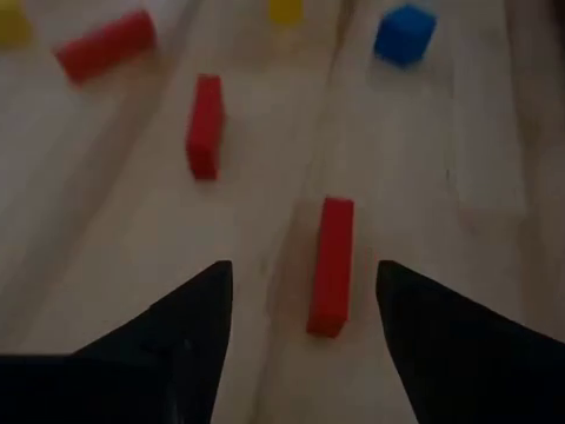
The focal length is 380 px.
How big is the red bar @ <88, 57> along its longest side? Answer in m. Estimated 0.074 m.
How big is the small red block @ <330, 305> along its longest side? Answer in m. Estimated 0.066 m.
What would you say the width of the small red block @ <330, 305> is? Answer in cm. Roughly 1.5 cm.
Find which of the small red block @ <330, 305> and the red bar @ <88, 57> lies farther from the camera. The more distant is the red bar.
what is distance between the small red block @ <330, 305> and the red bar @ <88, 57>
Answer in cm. approx 24.7 cm
